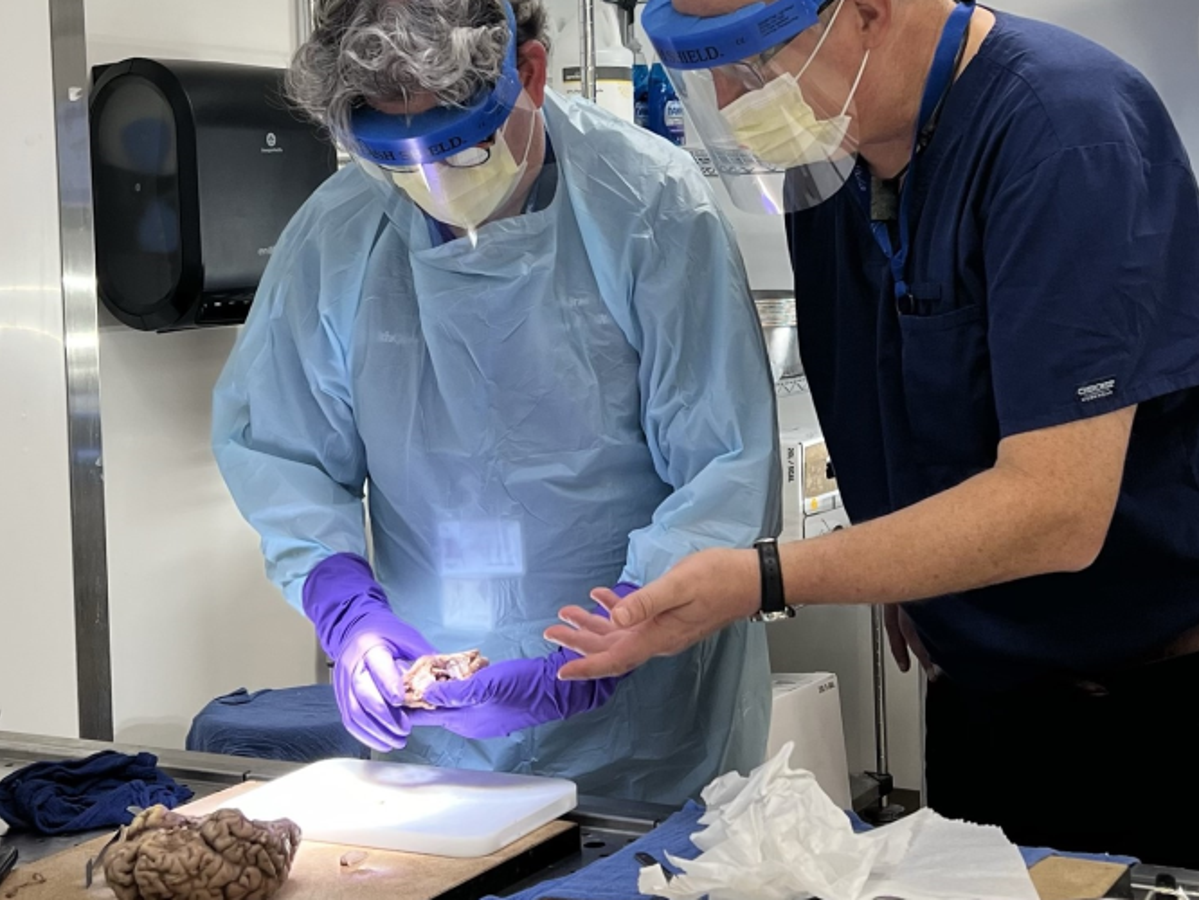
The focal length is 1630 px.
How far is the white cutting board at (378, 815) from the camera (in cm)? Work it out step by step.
Endpoints: (232, 798), (544, 824)
Actual span: about 27.0 cm
Span in pixels = sqrt((544 - 232)^2 + (824 - 798)^2) = 313 px
Depth = focal length * actual span / span in pixels = 1630 * 27.0 / 313 = 140.6 cm
